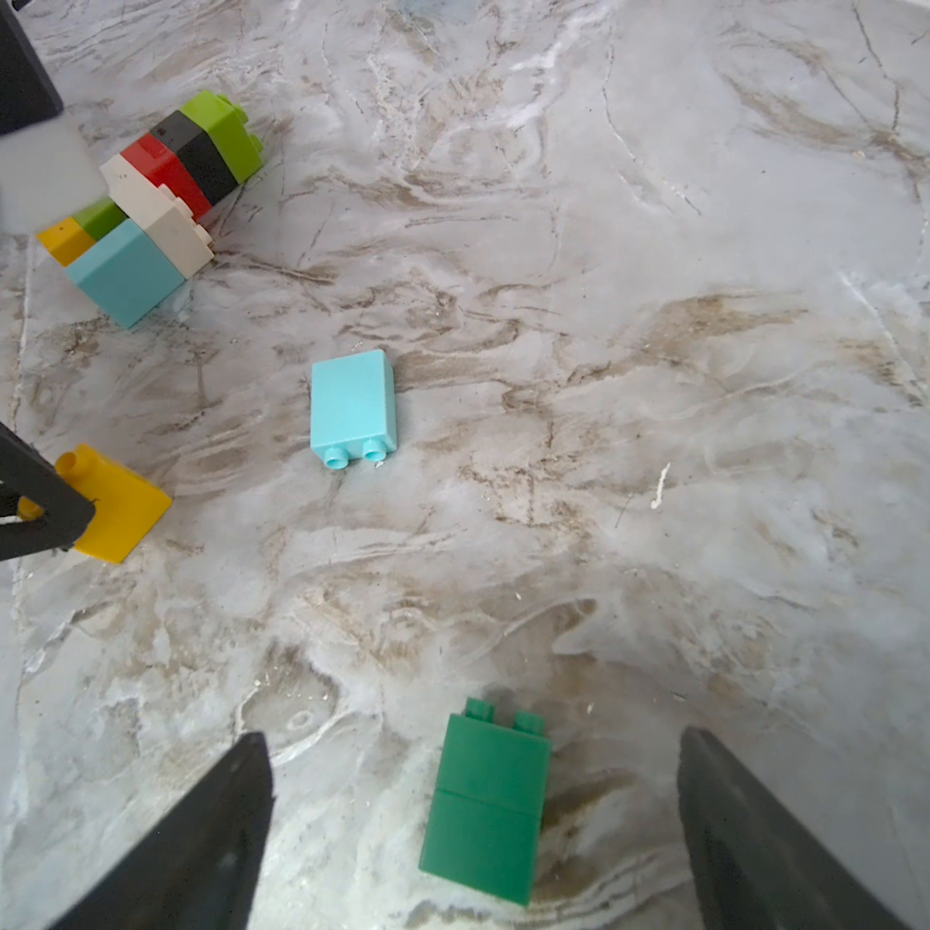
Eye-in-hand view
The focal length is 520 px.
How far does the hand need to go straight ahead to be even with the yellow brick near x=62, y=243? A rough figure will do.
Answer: Roughly 21 centimeters
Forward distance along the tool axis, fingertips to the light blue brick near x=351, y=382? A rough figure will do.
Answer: Roughly 14 centimeters
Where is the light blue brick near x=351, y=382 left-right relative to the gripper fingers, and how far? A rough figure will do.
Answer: Left 5 centimeters
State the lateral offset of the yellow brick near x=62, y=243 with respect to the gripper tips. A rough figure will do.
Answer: Left 20 centimeters
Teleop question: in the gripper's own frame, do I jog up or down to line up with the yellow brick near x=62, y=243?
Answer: Up
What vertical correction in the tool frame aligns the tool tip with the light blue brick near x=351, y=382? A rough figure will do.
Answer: Up 2 centimeters
